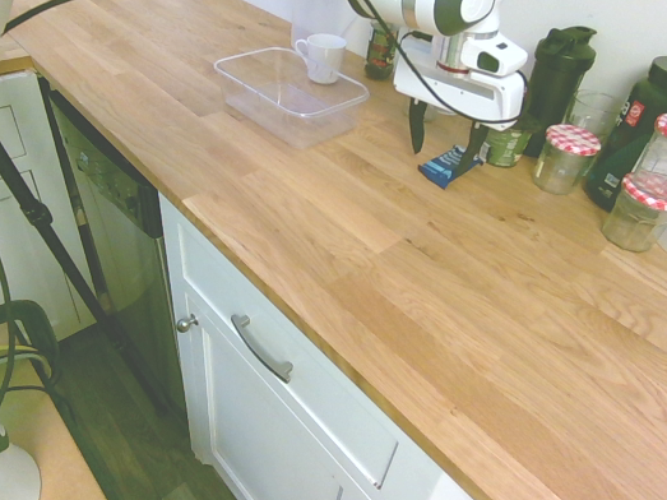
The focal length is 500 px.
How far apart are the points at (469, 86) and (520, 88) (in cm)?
6.7
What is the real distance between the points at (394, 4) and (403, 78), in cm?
18.7
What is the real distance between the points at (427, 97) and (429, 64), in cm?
5.0
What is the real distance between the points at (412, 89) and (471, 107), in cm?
10.3
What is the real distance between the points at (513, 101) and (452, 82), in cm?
9.4
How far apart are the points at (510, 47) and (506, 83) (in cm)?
5.6
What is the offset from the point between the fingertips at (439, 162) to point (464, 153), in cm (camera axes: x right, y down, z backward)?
2.6, -0.9, 5.5
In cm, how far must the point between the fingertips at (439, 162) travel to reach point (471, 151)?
7.4
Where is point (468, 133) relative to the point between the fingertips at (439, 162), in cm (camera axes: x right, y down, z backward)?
2.6, -3.7, 7.4
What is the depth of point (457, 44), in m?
0.654
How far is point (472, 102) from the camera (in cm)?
69.9
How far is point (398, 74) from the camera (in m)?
0.772
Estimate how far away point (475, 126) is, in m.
0.719
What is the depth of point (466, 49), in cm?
65.1
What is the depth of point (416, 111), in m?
0.784
